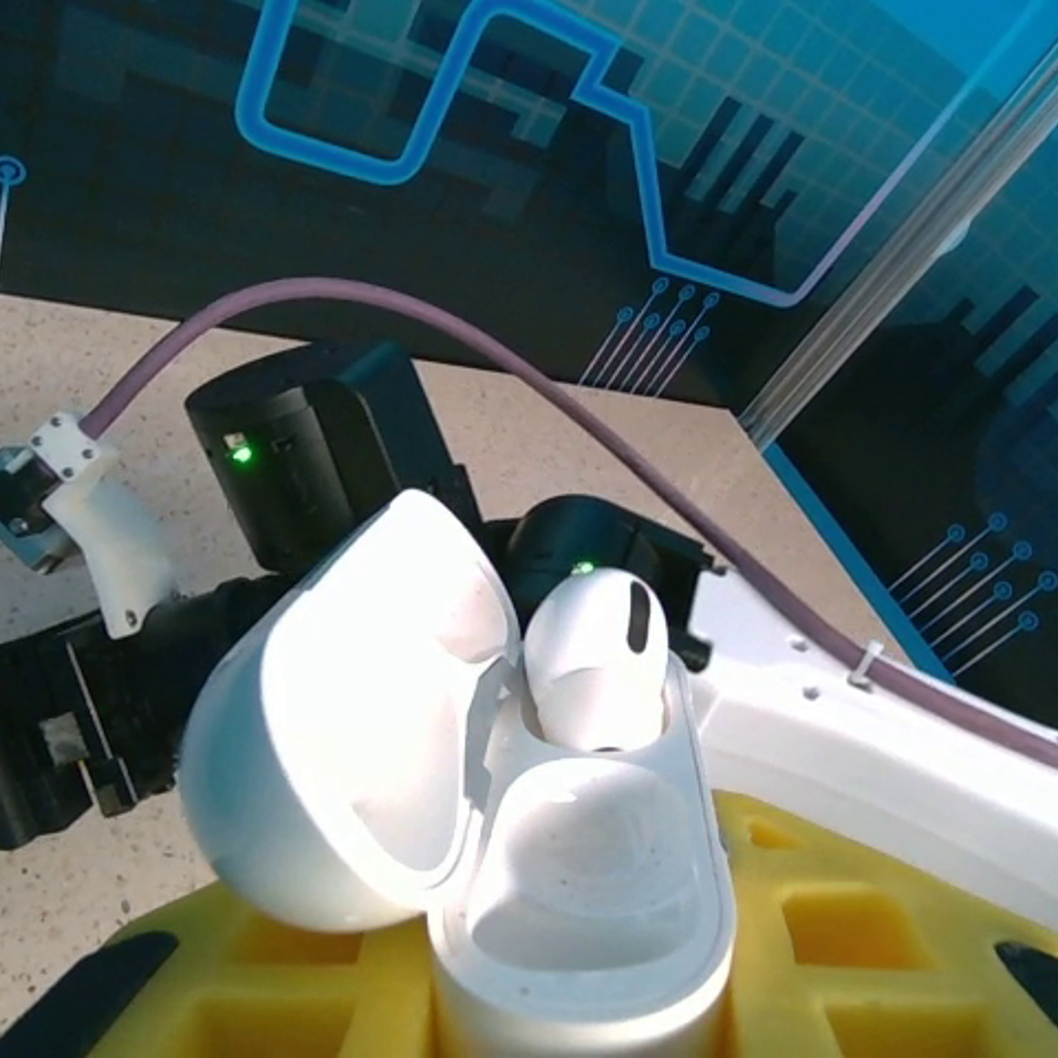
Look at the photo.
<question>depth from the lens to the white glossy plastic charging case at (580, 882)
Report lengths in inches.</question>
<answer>~2.5 in.</answer>
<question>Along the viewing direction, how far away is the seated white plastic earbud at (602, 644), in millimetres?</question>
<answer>~81 mm.</answer>
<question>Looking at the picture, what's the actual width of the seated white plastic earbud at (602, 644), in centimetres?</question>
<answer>~1.4 cm.</answer>
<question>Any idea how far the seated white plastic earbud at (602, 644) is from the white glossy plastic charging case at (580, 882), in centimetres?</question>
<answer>~2.3 cm.</answer>
